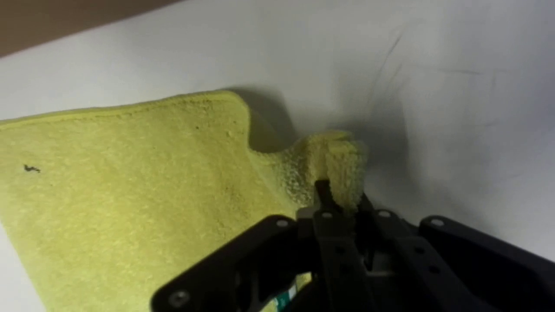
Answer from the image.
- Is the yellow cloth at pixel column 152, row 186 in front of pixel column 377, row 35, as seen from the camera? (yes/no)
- no
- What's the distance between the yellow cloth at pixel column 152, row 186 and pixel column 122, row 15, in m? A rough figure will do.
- 0.11m
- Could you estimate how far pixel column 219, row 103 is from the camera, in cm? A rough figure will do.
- 19cm
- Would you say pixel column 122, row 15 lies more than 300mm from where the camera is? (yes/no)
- no
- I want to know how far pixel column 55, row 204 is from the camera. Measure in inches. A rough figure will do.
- 9in
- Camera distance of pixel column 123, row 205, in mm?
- 221mm
